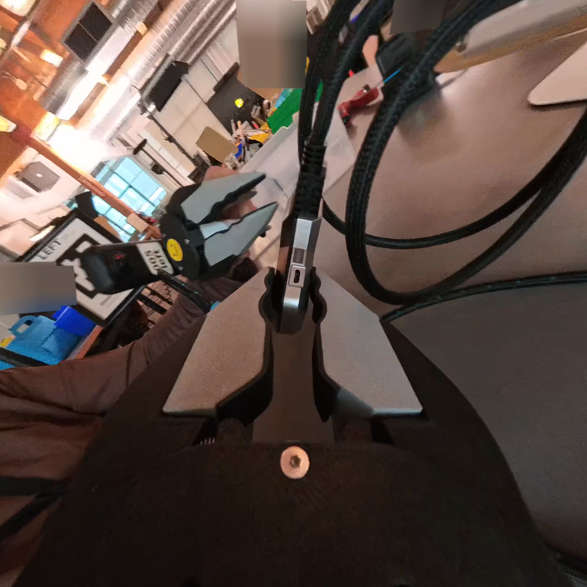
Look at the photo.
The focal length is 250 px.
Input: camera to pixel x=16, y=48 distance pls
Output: 312.7 centimetres
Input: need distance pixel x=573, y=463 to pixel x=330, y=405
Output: 11.0 centimetres
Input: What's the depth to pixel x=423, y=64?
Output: 6.7 centimetres
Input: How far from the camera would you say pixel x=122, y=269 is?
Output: 23.1 centimetres
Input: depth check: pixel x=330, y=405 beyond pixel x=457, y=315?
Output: No
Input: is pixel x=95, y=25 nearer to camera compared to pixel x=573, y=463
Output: No
